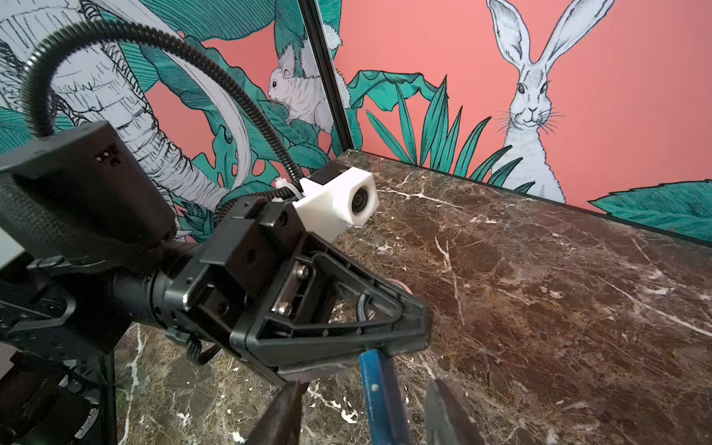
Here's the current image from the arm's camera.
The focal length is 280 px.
Depth comparison of the surface at (254,153) and the surface at (330,343): the farther is the surface at (254,153).
Subtracting the depth of the surface at (117,277) from that of the surface at (396,274) gives 0.281 metres.
The distance between the lens and the surface at (321,351) is 0.122 metres.
In this image, the depth of the surface at (266,325) is roughly 0.124 metres.
Between the surface at (263,259) and the surface at (396,274), the distance is 0.340 metres.
The camera's distance to the surface at (263,259) comes out to 0.139 metres.
